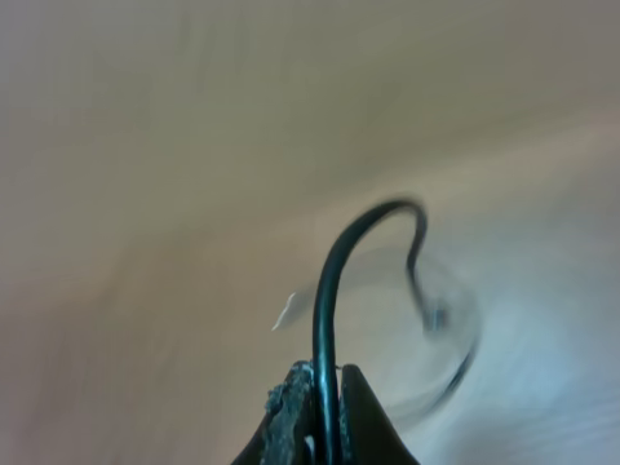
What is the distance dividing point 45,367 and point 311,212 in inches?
15.24

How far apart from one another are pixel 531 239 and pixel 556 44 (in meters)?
0.174

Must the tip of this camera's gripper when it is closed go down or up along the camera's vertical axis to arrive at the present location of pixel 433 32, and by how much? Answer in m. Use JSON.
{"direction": "up", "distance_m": 0.200}

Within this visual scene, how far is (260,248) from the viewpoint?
479 millimetres

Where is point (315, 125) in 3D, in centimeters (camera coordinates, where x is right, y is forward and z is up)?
(0.7, 42.6, 10.8)

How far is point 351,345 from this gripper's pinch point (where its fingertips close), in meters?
0.308

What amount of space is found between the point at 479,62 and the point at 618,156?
0.152 meters

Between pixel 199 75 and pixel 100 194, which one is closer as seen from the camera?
pixel 199 75

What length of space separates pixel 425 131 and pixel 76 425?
1.658ft

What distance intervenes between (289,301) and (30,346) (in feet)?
1.226

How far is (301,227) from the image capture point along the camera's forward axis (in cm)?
46.7

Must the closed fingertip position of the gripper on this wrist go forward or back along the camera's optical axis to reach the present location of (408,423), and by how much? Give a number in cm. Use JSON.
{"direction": "forward", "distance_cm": 25.2}

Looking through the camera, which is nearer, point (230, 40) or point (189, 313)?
point (230, 40)

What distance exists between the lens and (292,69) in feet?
1.195

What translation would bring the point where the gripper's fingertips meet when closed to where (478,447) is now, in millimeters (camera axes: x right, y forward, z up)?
(126, 224, -134)

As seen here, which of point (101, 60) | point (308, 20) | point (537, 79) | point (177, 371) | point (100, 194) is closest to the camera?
point (308, 20)

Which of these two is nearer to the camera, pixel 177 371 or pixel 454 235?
pixel 454 235

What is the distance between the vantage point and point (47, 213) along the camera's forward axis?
0.527 metres

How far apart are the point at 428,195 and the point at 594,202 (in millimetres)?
148

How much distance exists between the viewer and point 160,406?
1.474ft

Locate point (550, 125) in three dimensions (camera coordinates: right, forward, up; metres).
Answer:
(0.238, 0.396, 0.105)

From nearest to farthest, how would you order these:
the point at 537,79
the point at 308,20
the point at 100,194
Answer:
the point at 308,20, the point at 537,79, the point at 100,194

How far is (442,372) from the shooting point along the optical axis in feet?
1.150

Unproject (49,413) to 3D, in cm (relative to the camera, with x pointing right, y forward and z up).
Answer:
(-30.3, 50.6, -21.2)

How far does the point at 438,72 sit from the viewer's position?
1.231ft

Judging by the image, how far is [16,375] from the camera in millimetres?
553

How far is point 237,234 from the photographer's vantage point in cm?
50.0
